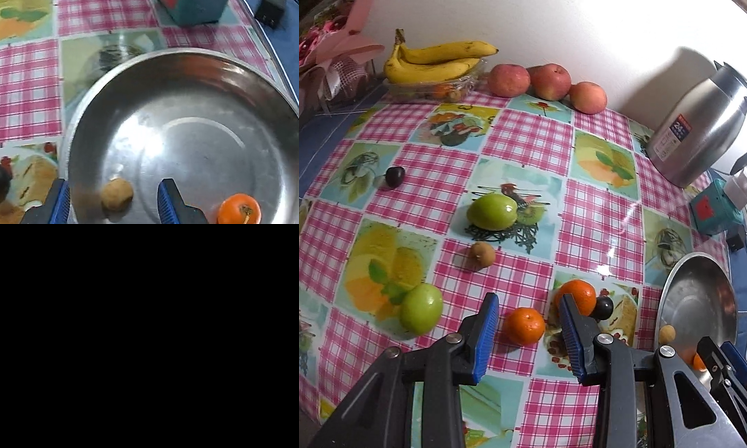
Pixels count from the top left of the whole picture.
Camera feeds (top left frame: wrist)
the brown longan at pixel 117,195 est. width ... 3 centimetres
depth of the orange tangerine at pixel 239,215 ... 17 centimetres
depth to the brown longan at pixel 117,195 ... 19 centimetres
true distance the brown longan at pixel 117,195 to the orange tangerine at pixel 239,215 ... 10 centimetres
